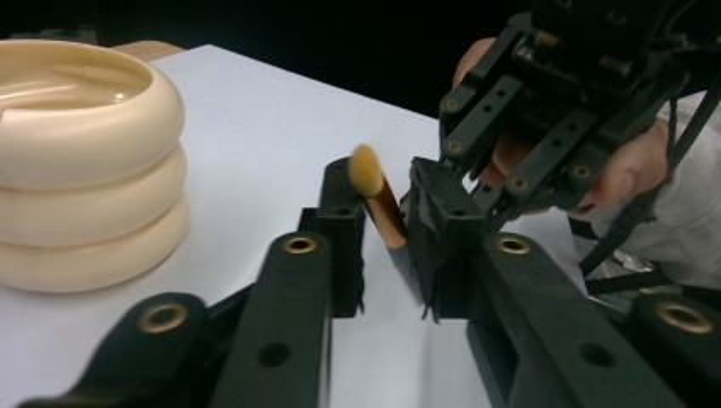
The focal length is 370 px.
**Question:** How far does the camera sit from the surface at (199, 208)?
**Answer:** 0.264 metres

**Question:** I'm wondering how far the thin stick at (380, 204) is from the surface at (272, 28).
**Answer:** 1.032 metres

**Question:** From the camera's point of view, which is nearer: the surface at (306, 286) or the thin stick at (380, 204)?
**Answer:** the surface at (306, 286)

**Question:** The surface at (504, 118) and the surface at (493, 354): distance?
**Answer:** 0.119 metres

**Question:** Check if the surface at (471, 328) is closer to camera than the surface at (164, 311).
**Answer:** no

